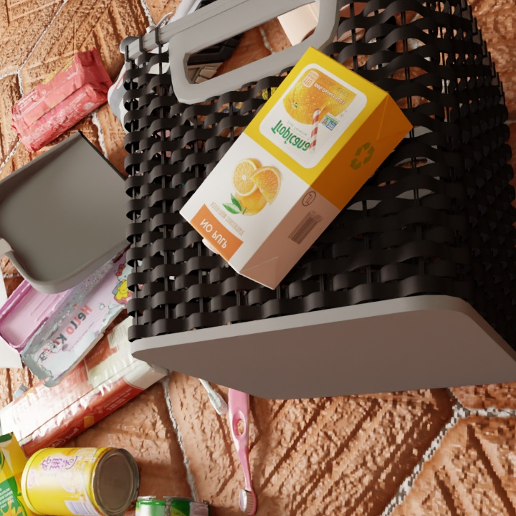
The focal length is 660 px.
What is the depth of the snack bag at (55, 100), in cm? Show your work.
Opposite edges: (16, 132), (105, 68)
Actual span parallel to the image plane ≈ 15.5 cm
Span in the image = √((105 - 16)² + (132 - 68)²) = 110 px
Distance = focal length · actual span / span in the image = 660 · 15.5 / 110 = 93.0 cm
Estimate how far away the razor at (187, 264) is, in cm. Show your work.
Opposite edges: (153, 206), (153, 335)
Actual span parallel to the image plane ≈ 13.4 cm
Span in the image = 335 - 206 = 129 px
Distance = focal length · actual span / span in the image = 660 · 13.4 / 129 = 68.6 cm
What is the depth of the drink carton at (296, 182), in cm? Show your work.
Opposite edges: (368, 80), (224, 261)
Actual span parallel to the image plane ≈ 12.8 cm
Span in the image = √((368 - 224)² + (261 - 80)²) = 231 px
Distance = focal length · actual span / span in the image = 660 · 12.8 / 231 = 36.6 cm
